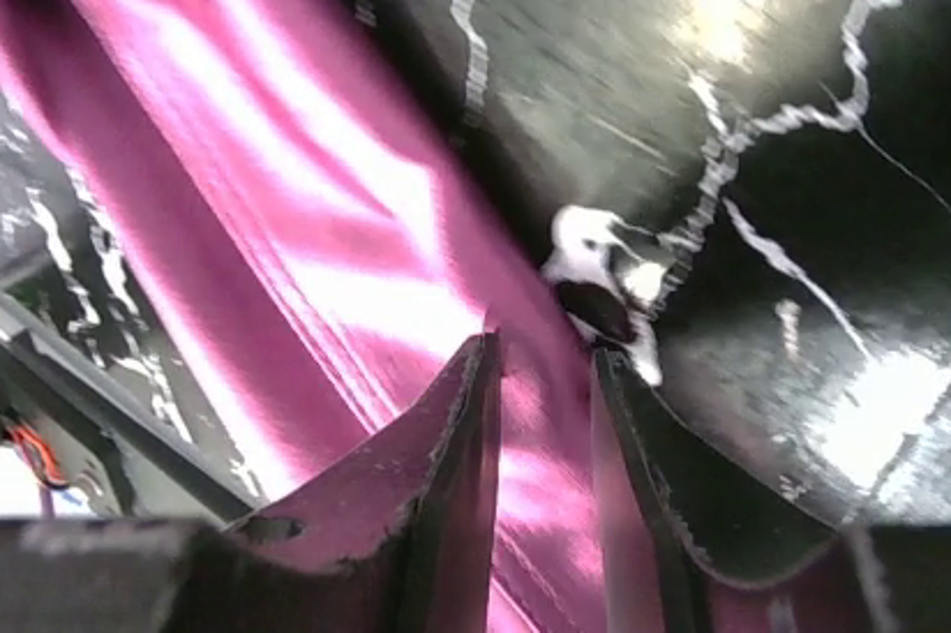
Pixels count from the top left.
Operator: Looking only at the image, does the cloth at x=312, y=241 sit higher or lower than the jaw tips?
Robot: higher
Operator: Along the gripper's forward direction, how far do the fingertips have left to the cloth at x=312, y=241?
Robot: 2.7 centimeters
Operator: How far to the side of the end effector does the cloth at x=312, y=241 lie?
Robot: 4.2 centimeters left
